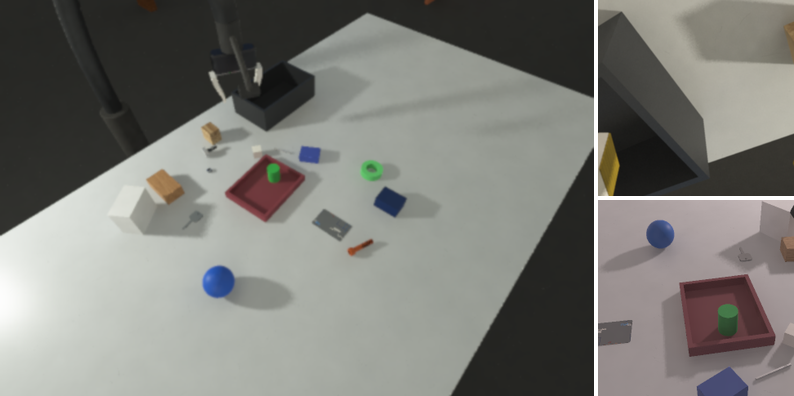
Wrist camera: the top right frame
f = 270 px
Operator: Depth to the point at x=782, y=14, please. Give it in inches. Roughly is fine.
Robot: 9 in
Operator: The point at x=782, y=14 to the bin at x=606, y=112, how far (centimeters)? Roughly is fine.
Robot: 20 cm
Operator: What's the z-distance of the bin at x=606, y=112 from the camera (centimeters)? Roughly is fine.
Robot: 28 cm
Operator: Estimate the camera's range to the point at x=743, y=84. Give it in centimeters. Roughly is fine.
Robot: 27 cm
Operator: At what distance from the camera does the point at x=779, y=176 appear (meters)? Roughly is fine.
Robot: 1.72 m
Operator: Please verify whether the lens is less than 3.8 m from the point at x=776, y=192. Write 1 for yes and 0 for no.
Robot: 1
